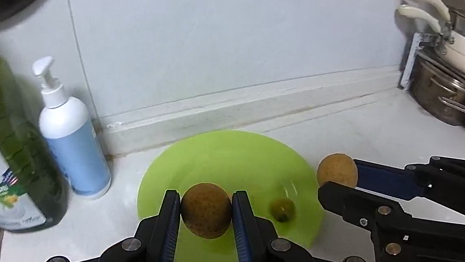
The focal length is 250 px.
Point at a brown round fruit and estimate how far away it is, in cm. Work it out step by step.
Position in the image: (207, 208)
Edges: (206, 182), (206, 239)
Size in the image = 239 - 182 = 57 px
Physical size: about 2.8 cm
Depth = focal length * physical size / size in the image = 250 * 2.8 / 57 = 12.3 cm
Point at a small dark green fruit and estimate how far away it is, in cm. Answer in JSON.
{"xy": [282, 208], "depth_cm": 25.6}
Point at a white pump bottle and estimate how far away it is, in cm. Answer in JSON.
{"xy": [71, 138], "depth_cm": 23.9}
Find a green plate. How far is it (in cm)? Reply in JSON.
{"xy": [229, 155], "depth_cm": 35.2}
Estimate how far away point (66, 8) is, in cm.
23.9
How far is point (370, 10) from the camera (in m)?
0.382
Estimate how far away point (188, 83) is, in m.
0.362
